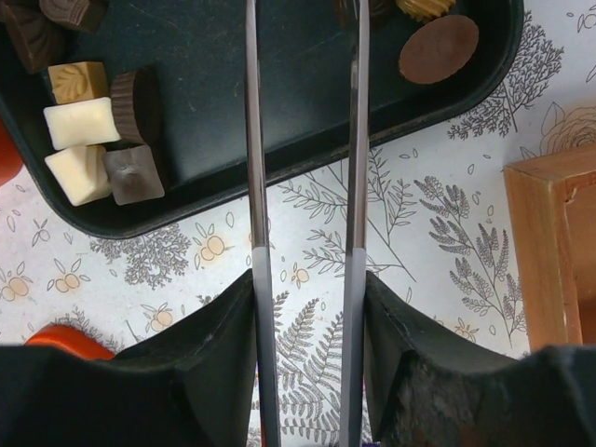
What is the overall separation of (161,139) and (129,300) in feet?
0.332

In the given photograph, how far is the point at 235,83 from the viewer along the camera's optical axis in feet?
0.676

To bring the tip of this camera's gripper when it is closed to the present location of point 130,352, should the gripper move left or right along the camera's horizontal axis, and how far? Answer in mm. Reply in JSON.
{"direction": "left", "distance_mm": 36}

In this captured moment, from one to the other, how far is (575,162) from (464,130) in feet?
0.168

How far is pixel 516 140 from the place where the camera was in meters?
0.197

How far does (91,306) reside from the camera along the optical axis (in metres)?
0.252

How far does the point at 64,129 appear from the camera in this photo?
205mm

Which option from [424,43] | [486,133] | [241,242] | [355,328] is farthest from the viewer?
[241,242]

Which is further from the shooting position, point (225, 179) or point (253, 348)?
point (225, 179)

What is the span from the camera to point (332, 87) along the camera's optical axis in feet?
0.660

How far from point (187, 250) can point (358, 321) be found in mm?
143

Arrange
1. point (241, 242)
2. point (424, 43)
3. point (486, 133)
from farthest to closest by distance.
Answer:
point (241, 242)
point (486, 133)
point (424, 43)

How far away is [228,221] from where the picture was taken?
22.7 cm

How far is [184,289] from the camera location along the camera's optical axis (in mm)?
241

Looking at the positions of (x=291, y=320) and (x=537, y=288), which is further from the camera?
(x=291, y=320)

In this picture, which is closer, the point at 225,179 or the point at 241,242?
the point at 225,179

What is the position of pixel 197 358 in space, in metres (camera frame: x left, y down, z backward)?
(0.017, 0.023, -0.070)

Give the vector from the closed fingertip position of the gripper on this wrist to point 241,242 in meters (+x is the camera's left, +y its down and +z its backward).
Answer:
(0.036, -0.009, -0.080)

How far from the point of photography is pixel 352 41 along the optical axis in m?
0.194

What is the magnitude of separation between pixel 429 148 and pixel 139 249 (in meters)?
0.172

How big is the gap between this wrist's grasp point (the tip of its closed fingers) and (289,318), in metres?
0.097

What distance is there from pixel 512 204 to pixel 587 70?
0.071 metres

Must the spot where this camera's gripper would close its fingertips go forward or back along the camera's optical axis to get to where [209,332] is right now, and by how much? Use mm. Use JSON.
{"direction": "back", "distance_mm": 61}

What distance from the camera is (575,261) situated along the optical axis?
205mm

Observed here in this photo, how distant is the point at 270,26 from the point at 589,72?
15.4 centimetres

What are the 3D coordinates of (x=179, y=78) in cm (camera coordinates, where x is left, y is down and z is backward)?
(6.1, -7.4, -20.8)

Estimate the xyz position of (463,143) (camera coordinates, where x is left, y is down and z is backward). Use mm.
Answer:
(-84, -40, -201)
